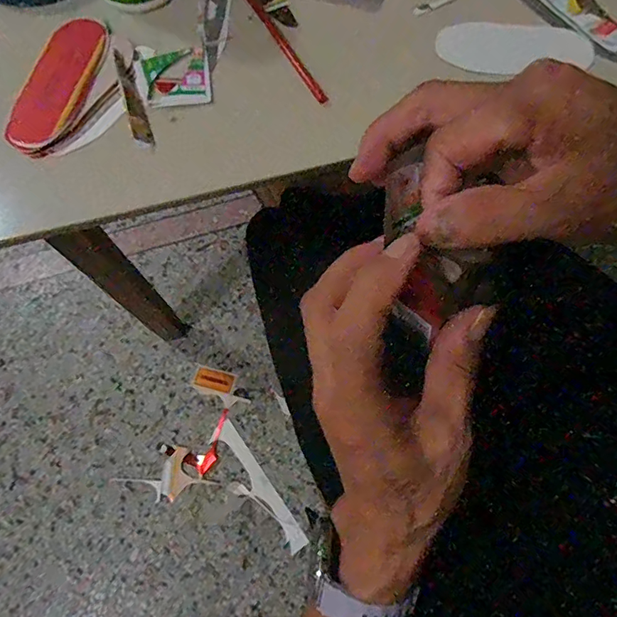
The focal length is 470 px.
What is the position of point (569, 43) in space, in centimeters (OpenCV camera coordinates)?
(20.8, -21.2, 37.2)

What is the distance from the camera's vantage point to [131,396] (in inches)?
37.12

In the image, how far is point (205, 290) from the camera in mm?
1014

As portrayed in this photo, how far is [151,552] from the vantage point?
0.85 m

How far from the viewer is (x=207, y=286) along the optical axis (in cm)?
101.5

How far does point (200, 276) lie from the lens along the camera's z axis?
1.02 m

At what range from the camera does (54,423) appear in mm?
920

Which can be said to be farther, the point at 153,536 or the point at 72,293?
the point at 72,293

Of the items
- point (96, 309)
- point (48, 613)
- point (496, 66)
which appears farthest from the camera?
point (96, 309)

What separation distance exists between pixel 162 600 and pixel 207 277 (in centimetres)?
61.9

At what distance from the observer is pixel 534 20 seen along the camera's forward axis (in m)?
0.38

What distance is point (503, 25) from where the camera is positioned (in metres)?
0.38

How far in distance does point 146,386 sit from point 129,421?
76mm

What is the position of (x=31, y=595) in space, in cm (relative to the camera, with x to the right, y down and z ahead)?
(-48.9, 50.6, 82.2)

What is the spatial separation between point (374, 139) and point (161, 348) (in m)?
0.83

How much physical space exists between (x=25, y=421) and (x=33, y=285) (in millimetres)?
286

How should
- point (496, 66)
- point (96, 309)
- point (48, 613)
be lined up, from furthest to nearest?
point (96, 309) > point (48, 613) > point (496, 66)

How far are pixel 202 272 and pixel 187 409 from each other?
295mm

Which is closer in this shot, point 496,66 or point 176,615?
point 496,66

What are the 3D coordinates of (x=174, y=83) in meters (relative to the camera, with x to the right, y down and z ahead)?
(-0.105, -0.177, 0.366)

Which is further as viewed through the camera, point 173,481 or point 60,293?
point 60,293

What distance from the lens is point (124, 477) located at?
2.926 feet

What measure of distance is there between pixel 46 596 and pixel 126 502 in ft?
0.63
